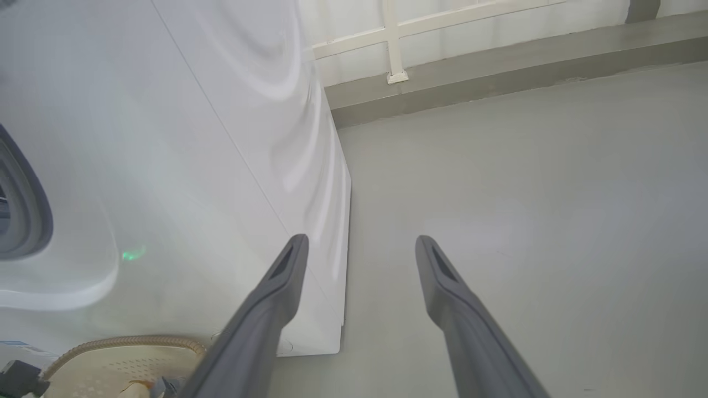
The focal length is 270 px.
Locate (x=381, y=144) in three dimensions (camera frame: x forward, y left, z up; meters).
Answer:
(0.865, -0.094, 0.247)

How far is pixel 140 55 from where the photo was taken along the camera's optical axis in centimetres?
14.3

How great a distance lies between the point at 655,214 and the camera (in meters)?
0.47

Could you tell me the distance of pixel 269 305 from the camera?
7.4 centimetres

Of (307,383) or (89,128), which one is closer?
(89,128)

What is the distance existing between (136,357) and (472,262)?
568mm

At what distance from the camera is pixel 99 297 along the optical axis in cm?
30.5

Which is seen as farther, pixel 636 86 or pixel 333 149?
pixel 636 86

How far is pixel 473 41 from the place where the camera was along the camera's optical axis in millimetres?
1002

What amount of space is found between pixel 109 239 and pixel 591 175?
821 mm

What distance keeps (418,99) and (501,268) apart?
2.208 ft

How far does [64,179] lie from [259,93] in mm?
178

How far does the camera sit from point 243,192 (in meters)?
0.22

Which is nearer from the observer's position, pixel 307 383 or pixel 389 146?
pixel 307 383

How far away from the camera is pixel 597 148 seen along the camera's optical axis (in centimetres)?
62.3

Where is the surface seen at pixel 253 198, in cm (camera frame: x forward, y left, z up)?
(23.7, 8.6, 2.1)

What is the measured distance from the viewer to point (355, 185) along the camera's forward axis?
0.75 m
